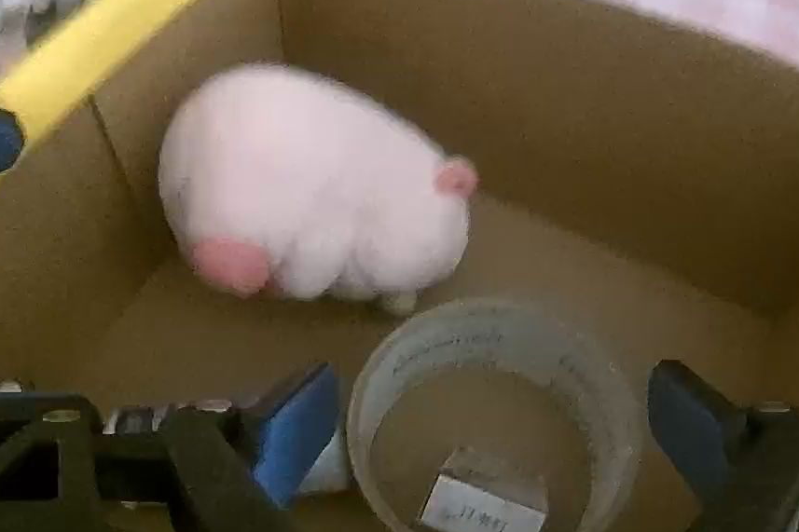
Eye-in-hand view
### Find which of the box near <691, 198> and the pink soft toy lies farther from the camera.
a. the box
b. the pink soft toy
a. the box

### From the image, estimate how long the pink soft toy really is.
a. 19 centimetres
b. 11 centimetres
b. 11 centimetres

### dist the box near <691, 198> to the pink soft toy near <292, 186>?
a. 63 centimetres
b. 14 centimetres
c. 30 centimetres
b. 14 centimetres

